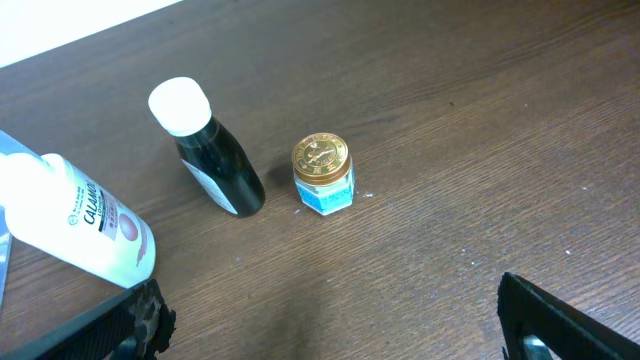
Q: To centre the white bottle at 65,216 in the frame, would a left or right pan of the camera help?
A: left
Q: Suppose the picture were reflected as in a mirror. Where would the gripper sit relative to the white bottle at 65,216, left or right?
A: left
